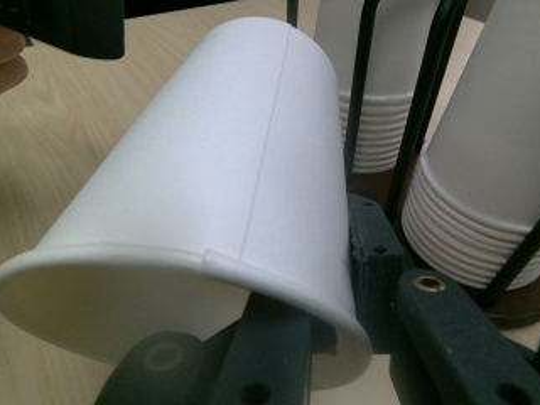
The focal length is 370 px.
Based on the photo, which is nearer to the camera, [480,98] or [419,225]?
[480,98]

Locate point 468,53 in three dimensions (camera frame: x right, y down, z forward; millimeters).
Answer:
(229, -173, 403)

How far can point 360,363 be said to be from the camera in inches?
3.13

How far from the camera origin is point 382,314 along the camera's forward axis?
0.244 feet

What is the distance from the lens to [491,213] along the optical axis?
0.140m

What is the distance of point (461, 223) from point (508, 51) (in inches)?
2.71

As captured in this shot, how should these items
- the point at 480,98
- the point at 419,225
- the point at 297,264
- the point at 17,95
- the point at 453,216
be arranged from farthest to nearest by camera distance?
the point at 17,95, the point at 419,225, the point at 453,216, the point at 480,98, the point at 297,264

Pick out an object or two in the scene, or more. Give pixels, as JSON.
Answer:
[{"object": "cup", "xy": [223, 169]}]

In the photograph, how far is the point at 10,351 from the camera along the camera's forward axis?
0.167 meters

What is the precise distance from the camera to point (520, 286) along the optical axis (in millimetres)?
164

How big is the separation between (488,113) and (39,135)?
0.959 ft

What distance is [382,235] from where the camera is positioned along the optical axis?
0.082 meters

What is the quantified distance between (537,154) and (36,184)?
0.886 ft

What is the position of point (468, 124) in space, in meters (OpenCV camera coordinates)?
(0.078, -0.031, 0.138)

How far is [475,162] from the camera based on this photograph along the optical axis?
13.8 cm

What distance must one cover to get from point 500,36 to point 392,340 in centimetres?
11.1

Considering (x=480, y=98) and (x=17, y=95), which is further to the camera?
(x=17, y=95)

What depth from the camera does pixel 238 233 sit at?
0.206 ft
